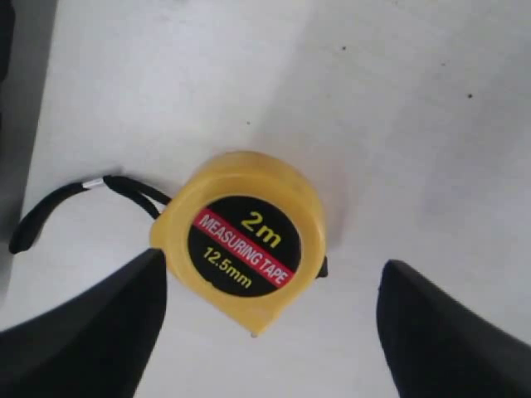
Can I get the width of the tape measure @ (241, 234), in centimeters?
roughly 5.7 cm
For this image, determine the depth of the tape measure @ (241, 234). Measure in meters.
0.142 m, roughly.
